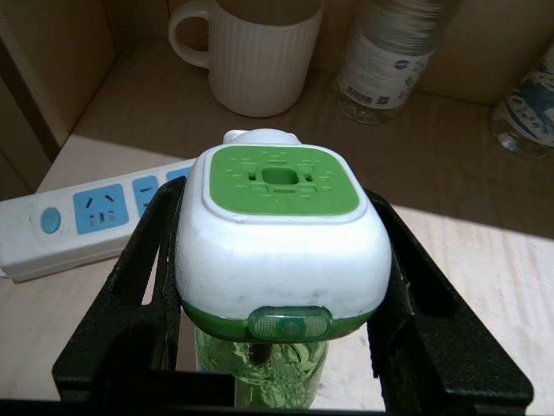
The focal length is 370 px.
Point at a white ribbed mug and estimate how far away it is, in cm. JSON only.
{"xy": [254, 59], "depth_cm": 31.0}
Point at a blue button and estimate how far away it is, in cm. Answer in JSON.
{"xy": [49, 217], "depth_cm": 26.6}
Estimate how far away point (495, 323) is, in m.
0.270
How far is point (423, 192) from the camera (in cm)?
33.1
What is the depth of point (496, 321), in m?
0.270
